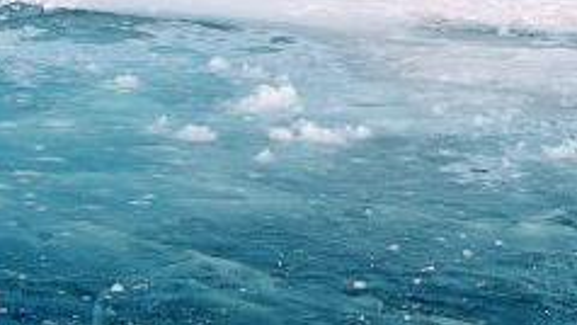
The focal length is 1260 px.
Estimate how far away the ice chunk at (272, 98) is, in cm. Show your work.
Edges: (236, 102), (300, 98)
Real span ≈ 31.4 cm
Span in pixels = √((300 - 236)² + (102 - 98)²) = 64 px
Depth = focal length × real span / span in pixels = 1260 × 31.4 / 64 = 618.2 cm
